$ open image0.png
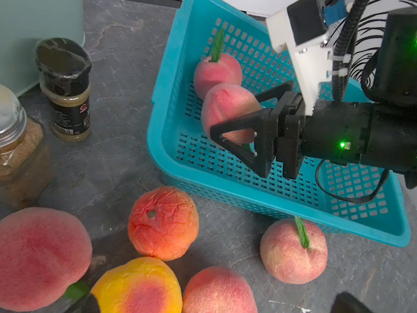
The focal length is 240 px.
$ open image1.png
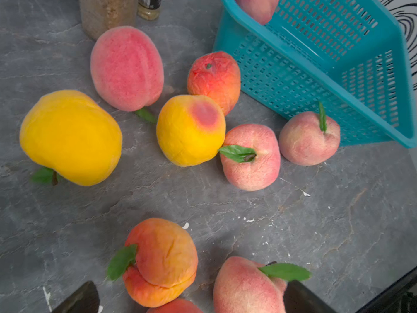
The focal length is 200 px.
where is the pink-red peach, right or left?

left

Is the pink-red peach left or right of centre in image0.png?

right

